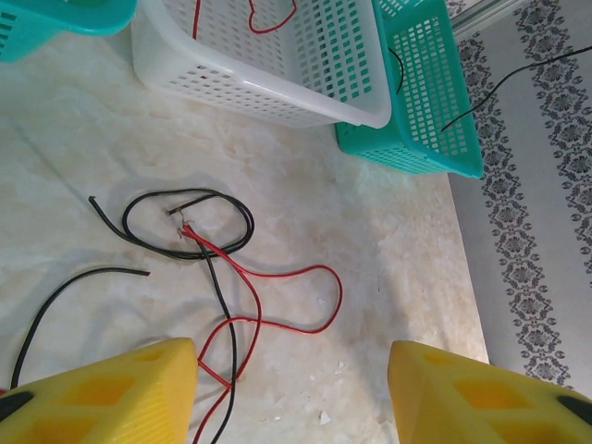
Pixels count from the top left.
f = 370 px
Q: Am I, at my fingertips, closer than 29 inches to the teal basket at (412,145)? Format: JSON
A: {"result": true}
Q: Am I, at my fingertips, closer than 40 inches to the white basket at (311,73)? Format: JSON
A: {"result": true}
